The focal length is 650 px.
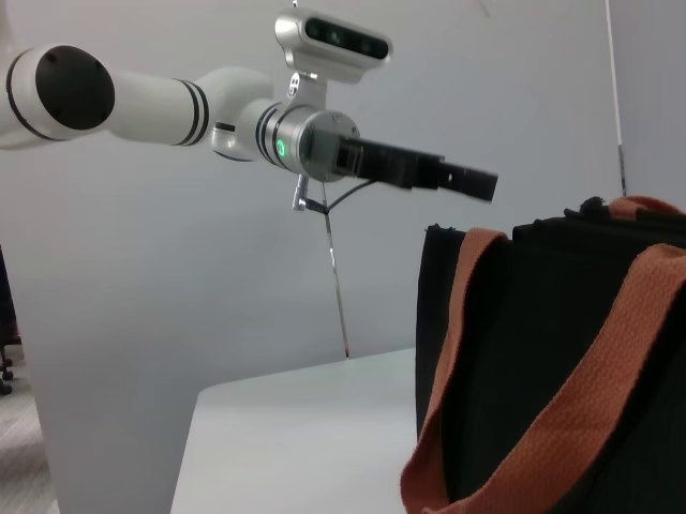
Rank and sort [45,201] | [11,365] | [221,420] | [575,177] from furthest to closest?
[11,365] → [575,177] → [45,201] → [221,420]

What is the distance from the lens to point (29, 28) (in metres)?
0.755

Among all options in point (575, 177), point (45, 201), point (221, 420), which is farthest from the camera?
point (575, 177)

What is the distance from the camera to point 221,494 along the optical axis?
535 millimetres

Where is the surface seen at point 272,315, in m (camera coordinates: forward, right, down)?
(0.845, -0.101, 0.074)

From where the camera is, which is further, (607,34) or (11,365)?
(11,365)

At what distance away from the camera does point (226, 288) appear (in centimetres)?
83.1

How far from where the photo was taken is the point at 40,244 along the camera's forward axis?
0.789 m

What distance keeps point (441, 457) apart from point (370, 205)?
21.19 inches

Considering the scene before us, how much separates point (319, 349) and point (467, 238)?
56.5 centimetres

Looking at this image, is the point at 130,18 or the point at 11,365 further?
the point at 11,365

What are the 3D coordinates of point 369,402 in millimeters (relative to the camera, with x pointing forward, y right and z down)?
(687, 20, 152)

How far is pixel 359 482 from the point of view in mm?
521

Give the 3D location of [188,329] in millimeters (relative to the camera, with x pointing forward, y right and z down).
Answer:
(830, -207, 90)

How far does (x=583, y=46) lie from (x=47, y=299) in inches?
29.75

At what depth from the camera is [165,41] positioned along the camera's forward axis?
78.0 cm

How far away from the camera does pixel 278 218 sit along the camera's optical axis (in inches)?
32.65

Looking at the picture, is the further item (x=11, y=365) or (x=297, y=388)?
(x=11, y=365)

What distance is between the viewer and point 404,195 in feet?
2.791

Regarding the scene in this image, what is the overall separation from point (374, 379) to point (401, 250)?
0.187 metres

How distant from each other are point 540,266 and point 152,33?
2.116 ft

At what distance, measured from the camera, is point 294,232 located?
32.87 inches

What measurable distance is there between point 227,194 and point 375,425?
0.355 metres
